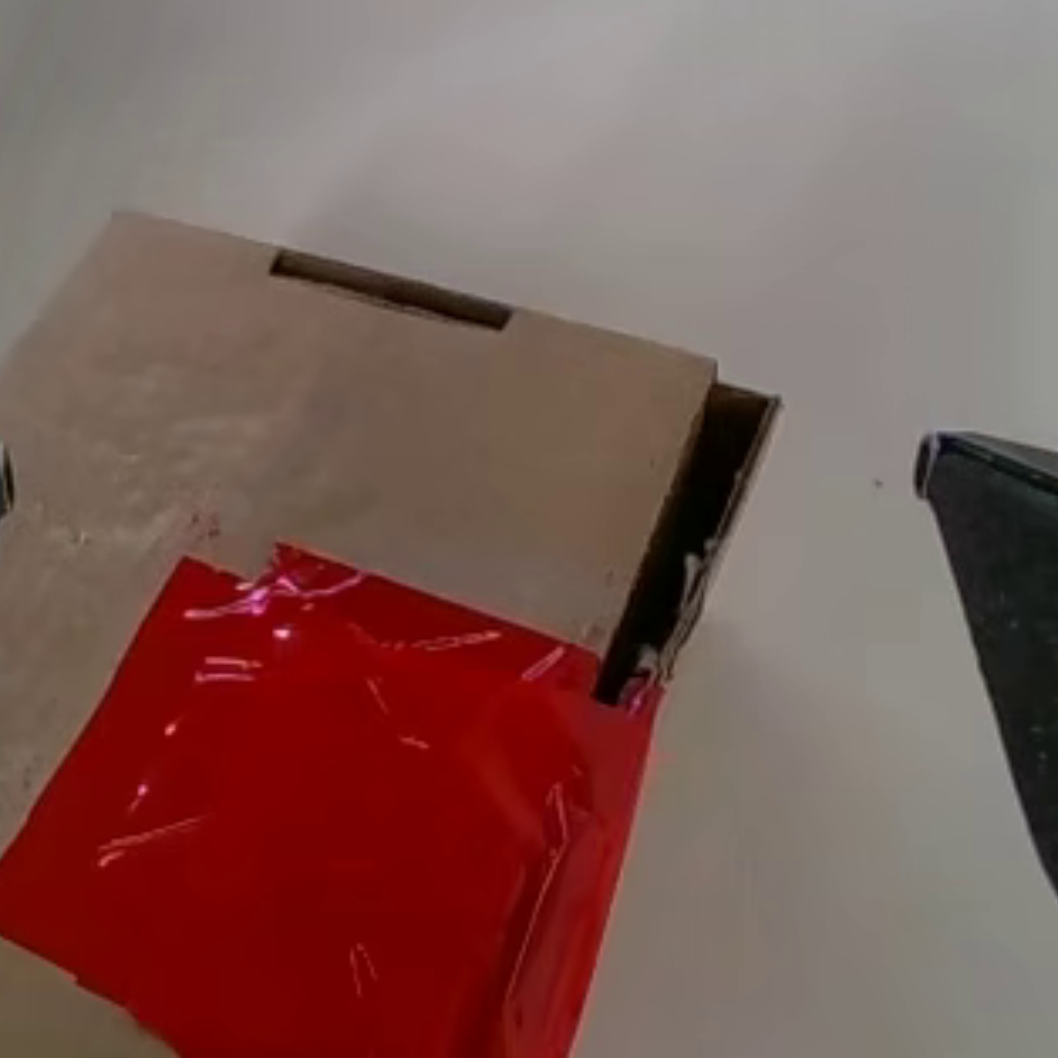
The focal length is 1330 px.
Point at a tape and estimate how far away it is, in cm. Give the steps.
Pixel: (318, 864)
Edge pixels: (73, 752), (600, 940)
Size in pixels = sqrt((600 - 73)^2 + (940 - 752)^2) = 560 px
Real size: about 5.5 cm
Depth = focal length * real size / size in pixels = 1330 * 5.5 / 560 = 13.1 cm
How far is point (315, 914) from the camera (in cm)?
12.2
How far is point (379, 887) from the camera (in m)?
0.123
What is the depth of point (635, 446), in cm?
15.6
